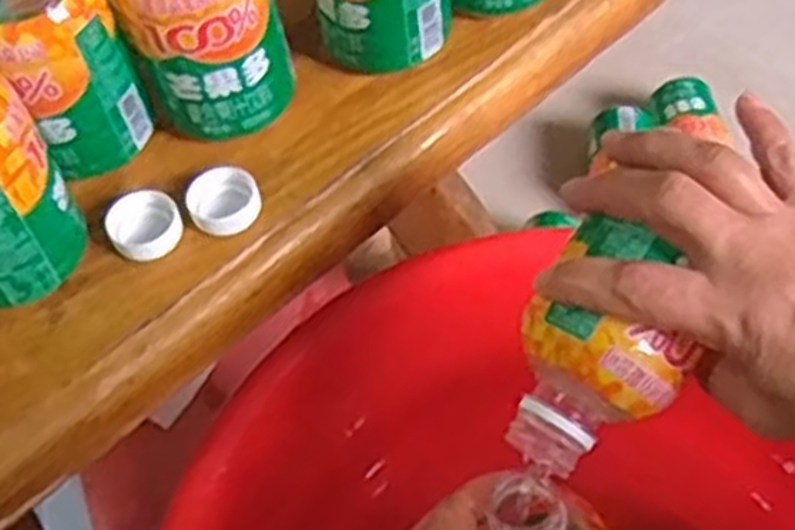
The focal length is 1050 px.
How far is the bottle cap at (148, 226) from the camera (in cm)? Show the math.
Edges: (103, 226), (184, 226)
Real size ≈ 3.7 cm
Size in the image = 184 - 103 = 81 px
Depth = focal length × real size / size in the image = 1050 × 3.7 / 81 = 48.0 cm
